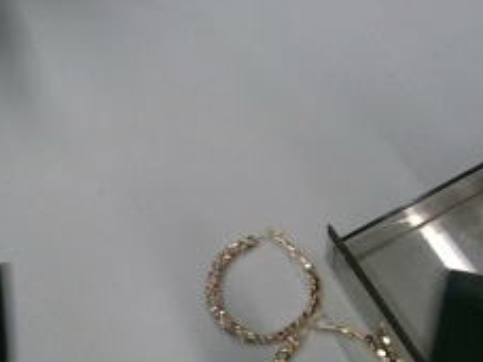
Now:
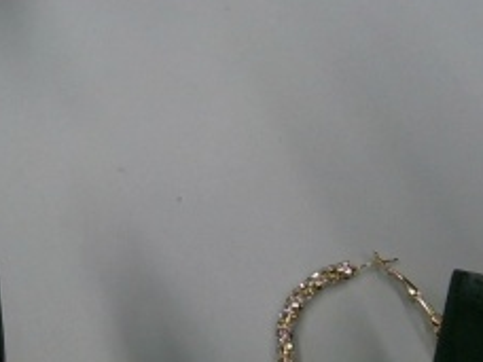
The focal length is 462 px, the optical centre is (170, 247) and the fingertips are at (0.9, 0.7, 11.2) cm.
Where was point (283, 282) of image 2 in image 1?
[210, 254]
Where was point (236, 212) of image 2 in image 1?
[178, 212]
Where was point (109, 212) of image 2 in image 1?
[93, 223]
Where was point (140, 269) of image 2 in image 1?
[116, 258]
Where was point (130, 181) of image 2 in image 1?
[107, 200]
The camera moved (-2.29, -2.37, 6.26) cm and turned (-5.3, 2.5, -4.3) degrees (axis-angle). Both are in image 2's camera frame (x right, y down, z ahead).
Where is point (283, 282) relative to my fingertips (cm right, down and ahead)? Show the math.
In image 1: (210, 254)
Lens distortion: small
Without the rotation = (210, 254) rotated by (5.3, -2.5, 4.3) degrees = (191, 213)
Shift in x = 191 - 283 = -92 px
Pixels from centre = 191 - 170 = 21 px
Depth = (focal length * move right - pixels from centre * move ahead) / shift = (462 * (-2.29) - 21 * 6.26) / (-92) = (-1057.98 - 131.46) / (-92) = -1189.44 / (-92) = 12.9 cm
Right of the camera = (x - centre x) * depth / focal length = (283 - 170) * 12.9 / 462 = 3.2 cm
Down from the camera = (y - centre y) * depth / focal length = (282 - 247) * 12.9 / 462 = 1.0 cm
Offset = (right, down, depth) - fingertips = (3.2, 1.0, 12.9) - (0.9, 0.7, 11.2) = (2.3, 0.3, 1.7) cm
Between the fingers? maybe
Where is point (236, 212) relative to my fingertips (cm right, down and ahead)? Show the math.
In image 1: (178, 212)
Lens distortion: small
Without the rotation = (178, 212) rotated by (5.3, -2.5, 4.3) degrees = (162, 169)
Shift in x = 162 - 236 = -74 px
Pixels from centre = 162 - 170 = -8 px
Depth = (focal length * move right - pixels from centre * move ahead) / shift = (462 * (-2.29) - (-8) * 6.26) / (-74) = (-1057.98 - (-50.08)) / (-74) = -1007.9 / (-74) = 13.6 cm
Right of the camera = (x - centre x) * depth / focal length = (236 - 170) * 13.6 / 462 = 1.9 cm
Down from the camera = (y - centre y) * depth / focal length = (212 - 247) * 13.6 / 462 = -1.0 cm
Offset = (right, down, depth) - fingertips = (1.9, -1.0, 13.6) - (0.9, 0.7, 11.2) = (1.0, -1.7, 2.4) cm
Between the fingers? no
